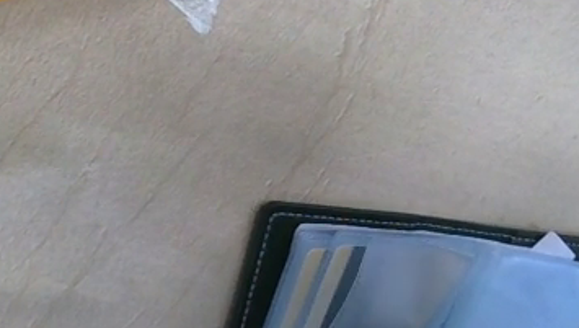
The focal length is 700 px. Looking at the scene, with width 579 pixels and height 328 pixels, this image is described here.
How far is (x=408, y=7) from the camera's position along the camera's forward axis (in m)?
0.213

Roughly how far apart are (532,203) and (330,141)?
9.2cm

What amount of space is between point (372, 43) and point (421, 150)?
0.139 ft

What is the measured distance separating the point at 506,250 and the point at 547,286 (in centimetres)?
2.6

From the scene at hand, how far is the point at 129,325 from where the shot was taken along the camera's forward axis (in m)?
0.216

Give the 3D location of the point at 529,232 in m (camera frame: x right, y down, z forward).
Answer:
(0.090, 0.026, 0.268)

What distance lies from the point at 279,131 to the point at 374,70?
1.32 inches

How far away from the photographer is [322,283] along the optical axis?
0.759 ft

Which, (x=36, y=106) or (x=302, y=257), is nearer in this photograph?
(x=36, y=106)

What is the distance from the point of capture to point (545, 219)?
0.885 ft

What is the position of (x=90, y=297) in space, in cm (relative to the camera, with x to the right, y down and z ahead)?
(-6.1, 4.1, 20.7)

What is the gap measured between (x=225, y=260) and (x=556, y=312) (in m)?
0.139

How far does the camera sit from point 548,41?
0.237 metres

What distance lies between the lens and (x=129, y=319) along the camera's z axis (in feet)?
0.706

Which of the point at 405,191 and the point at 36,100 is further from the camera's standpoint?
the point at 405,191

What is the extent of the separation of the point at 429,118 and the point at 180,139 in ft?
0.269

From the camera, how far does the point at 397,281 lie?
24.2 centimetres

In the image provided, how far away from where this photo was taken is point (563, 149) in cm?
25.9

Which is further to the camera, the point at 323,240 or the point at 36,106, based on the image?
the point at 323,240

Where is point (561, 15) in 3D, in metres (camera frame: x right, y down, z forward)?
(0.086, -0.046, 0.236)

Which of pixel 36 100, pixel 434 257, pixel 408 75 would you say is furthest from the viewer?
pixel 434 257

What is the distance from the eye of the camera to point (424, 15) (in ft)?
0.707

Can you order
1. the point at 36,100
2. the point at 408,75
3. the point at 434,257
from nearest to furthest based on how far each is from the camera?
the point at 36,100 → the point at 408,75 → the point at 434,257
